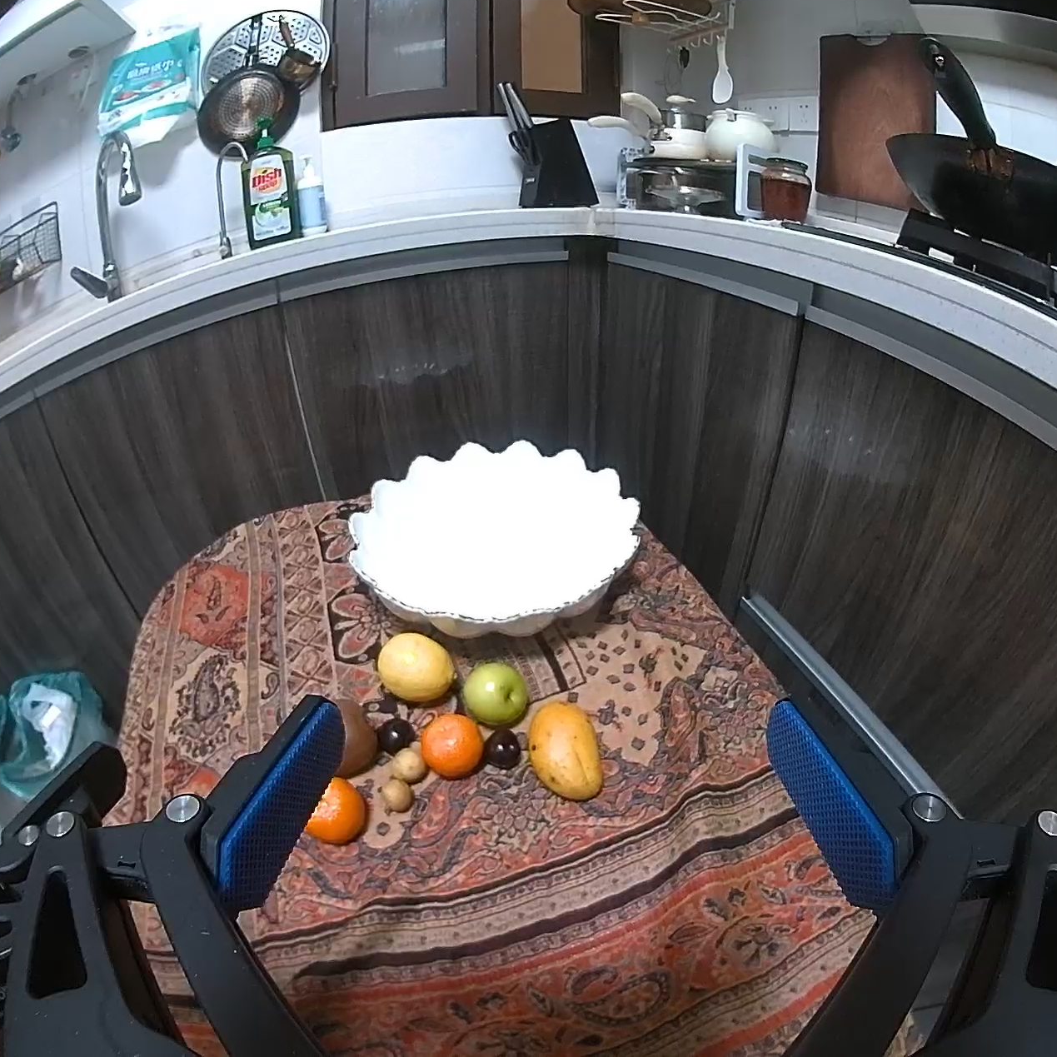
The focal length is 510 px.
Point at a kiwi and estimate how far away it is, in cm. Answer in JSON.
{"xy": [358, 739], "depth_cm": 33.6}
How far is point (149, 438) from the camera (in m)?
0.535
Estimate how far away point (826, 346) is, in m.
0.370
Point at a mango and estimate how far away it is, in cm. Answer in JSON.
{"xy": [565, 750], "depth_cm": 33.6}
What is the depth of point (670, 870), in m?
0.281
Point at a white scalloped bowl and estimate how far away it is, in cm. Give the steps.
Pixel: (494, 549)
Opposite edges: (354, 543), (635, 535)
Span in the image = √((635 − 354)² + (543 − 535)²) = 281 px
Actual span ≈ 27.6 cm
Distance from the camera = focal length × actual span ÷ span in the image = 510 × 27.6 ÷ 281 = 50.1 cm
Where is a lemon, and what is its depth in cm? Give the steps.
Pixel: (416, 666)
Opposite edges: (381, 649), (452, 690)
Span in the image = √((452 − 381)² + (690 − 649)²) = 82 px
Actual span ≈ 6.6 cm
Distance from the camera = focal length × actual span ÷ span in the image = 510 × 6.6 ÷ 82 = 41.0 cm
